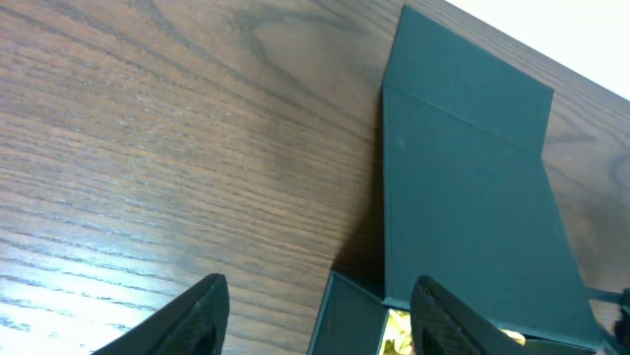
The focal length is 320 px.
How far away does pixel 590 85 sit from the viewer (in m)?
0.371

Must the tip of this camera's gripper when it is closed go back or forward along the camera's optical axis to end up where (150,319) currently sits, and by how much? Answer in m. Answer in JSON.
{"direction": "back", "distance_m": 0.030}

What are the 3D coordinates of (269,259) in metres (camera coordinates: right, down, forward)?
(-0.037, 0.062, 0.244)

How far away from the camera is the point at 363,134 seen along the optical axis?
0.896ft

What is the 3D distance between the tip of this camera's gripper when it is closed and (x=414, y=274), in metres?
0.121

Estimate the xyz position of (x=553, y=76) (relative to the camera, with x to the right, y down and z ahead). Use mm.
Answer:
(263, -113, 352)

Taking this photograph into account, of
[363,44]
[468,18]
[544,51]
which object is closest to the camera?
[363,44]

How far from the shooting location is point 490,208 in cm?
25.9

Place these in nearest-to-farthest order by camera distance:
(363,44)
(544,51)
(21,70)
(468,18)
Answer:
(21,70), (363,44), (468,18), (544,51)

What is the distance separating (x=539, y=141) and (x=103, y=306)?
42.0cm

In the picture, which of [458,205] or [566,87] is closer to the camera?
[458,205]

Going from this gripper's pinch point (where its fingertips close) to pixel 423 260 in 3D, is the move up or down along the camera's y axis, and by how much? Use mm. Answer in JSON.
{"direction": "down", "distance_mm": 19}

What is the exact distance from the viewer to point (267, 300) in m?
0.243

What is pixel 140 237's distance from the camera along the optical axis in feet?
0.708

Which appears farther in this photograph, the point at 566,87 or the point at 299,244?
the point at 566,87

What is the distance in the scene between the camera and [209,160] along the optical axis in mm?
232

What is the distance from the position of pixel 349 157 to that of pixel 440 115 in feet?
0.311

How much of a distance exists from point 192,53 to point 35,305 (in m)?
0.191

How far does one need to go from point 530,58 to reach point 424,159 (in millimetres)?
204

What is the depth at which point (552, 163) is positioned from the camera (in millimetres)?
347

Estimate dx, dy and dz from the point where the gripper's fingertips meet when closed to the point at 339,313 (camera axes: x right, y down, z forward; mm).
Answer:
(17, 64, 136)

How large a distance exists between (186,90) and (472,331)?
227mm

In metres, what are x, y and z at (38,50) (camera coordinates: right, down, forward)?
(-0.176, -0.080, 0.200)

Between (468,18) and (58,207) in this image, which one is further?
(468,18)

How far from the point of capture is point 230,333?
0.233 metres

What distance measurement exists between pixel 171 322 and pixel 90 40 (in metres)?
0.223

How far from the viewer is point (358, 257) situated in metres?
0.269
